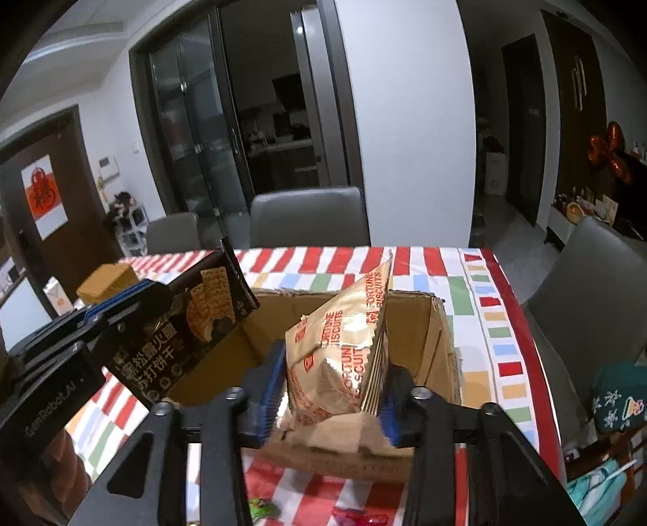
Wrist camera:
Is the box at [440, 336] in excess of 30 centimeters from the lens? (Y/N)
N
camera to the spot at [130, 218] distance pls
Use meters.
Roughly 1.62 meters from the viewpoint.
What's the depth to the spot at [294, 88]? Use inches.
Estimated at 110 inches.
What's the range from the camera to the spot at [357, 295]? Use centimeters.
I'd say 10 centimeters.
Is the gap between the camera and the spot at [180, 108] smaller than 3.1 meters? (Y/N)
Y
